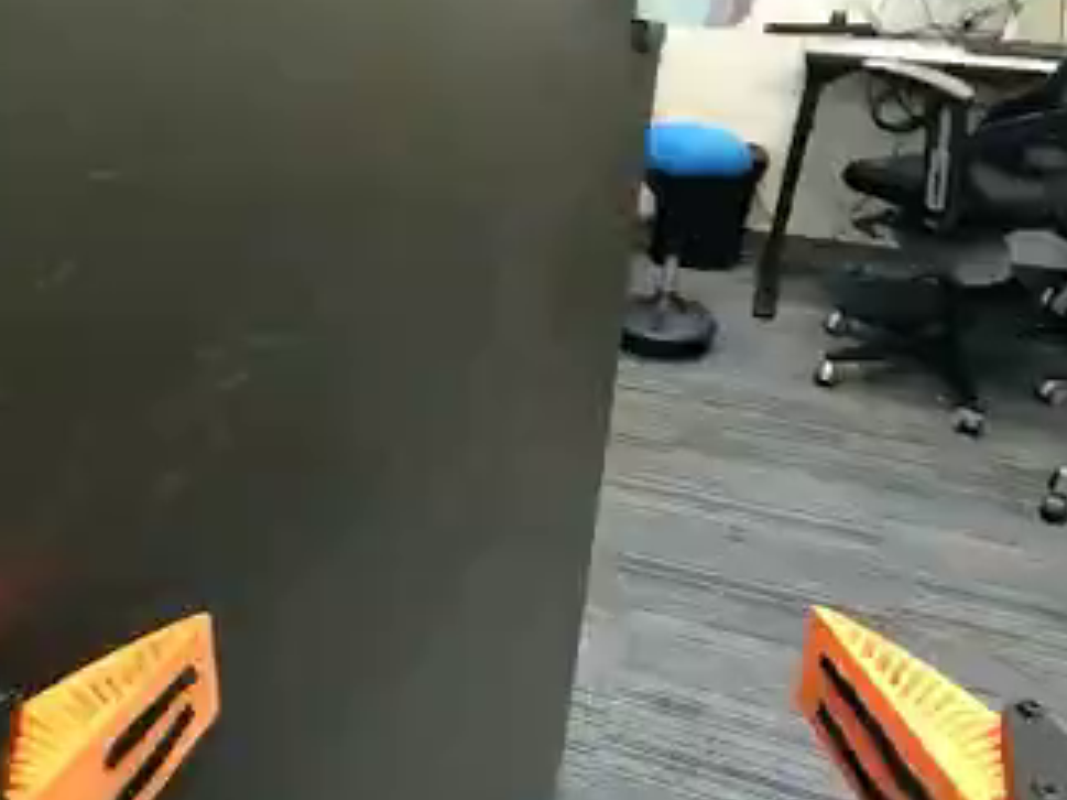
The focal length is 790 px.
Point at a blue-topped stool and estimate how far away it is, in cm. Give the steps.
Position in the image: (705, 170)
Endpoints: (678, 357), (709, 128)
Apparent size = √((709 − 678)² + (357 − 128)²) = 231 px
Physical size ≈ 62.3 cm
Distance = focal length × physical size / apparent size = 790 × 62.3 / 231 = 213.1 cm
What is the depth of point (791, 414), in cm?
206.4
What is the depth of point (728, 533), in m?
1.65
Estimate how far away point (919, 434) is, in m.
2.00
